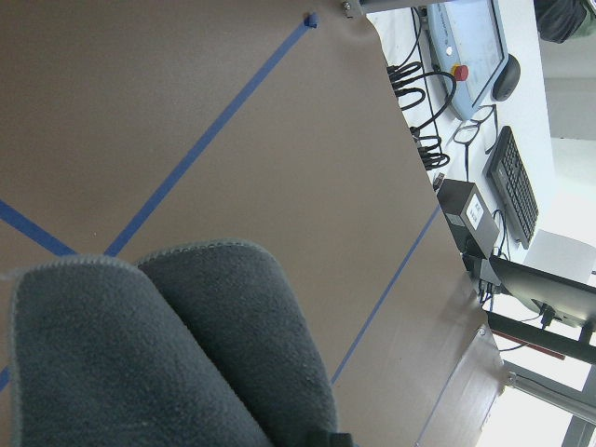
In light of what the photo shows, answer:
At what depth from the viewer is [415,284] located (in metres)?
0.74

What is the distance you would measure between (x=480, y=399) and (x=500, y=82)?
79.8 centimetres

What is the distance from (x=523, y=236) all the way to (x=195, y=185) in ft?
3.93

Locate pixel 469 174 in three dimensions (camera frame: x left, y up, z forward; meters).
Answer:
(-0.399, 0.120, 1.009)

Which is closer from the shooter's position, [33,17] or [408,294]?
[33,17]

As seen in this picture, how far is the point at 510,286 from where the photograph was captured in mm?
968

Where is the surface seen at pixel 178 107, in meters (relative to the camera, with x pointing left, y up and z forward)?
(0.103, 0.102, 0.371)

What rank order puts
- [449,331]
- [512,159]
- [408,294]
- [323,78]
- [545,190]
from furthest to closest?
[545,190]
[512,159]
[449,331]
[408,294]
[323,78]

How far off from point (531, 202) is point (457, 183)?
0.55 metres

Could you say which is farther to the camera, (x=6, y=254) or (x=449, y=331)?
(x=449, y=331)

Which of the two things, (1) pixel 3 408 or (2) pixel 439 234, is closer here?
(1) pixel 3 408

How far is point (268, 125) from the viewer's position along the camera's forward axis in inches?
17.50

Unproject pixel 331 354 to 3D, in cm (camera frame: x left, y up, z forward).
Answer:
(-4.7, -18.2, 61.3)

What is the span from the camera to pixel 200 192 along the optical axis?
15.96 inches

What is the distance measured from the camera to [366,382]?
2.286 ft

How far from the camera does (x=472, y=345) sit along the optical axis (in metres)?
1.00

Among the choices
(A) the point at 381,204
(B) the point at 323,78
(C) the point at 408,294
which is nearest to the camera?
(B) the point at 323,78

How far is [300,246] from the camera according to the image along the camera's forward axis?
0.52m

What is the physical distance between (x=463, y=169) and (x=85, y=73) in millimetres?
841

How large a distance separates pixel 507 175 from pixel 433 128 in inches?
15.53

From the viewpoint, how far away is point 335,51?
486mm

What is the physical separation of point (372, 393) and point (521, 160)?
0.87m

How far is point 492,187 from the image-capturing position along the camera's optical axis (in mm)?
1117
